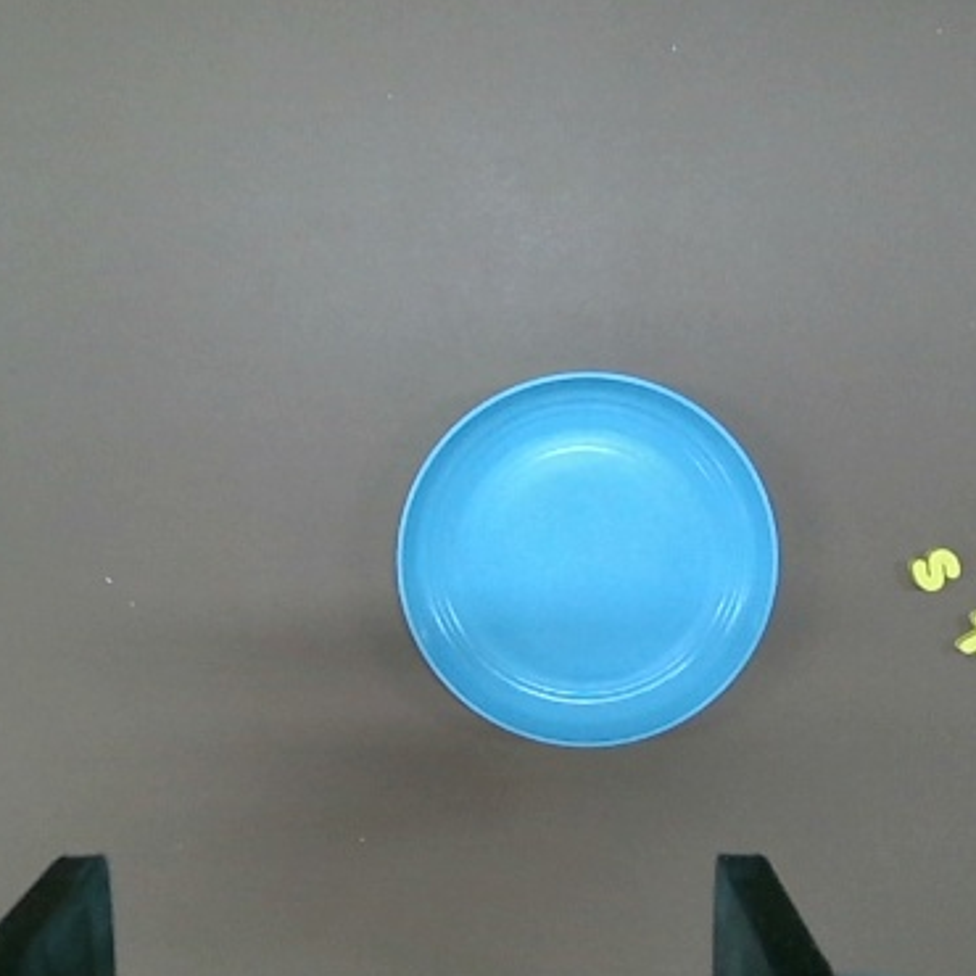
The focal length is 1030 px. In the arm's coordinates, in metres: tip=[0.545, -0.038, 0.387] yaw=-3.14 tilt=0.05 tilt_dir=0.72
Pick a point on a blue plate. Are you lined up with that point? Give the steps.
Blue plate: pixel (586, 547)
Spot straight below the gripper: (490, 519)
Gap right in the picture ≈ 0.051 m
Gap up in the picture ≈ -0.016 m
Picture right, in the arm's axes = (cos(yaw), sin(yaw)) = (cos(-3.14), sin(-3.14)) = (-1.000, -0.002)
Picture up, in the arm's axes = (-sin(yaw), cos(yaw)) = (0.002, -1.000)
Move = gap right × picture right + gap up × picture up = 0.051 × (-1.000, -0.002) + (-0.016) × (0.002, -1.000) = (-0.051, 0.016) m
Goal = tip + move = (0.545, -0.038) + (-0.051, 0.016) = (0.494, -0.022) m
Length of the move = √((-0.051)² + 0.016²) = 0.053 m
Lined up (within 0.02 m)? 0.053 ≥ 0.02, so no
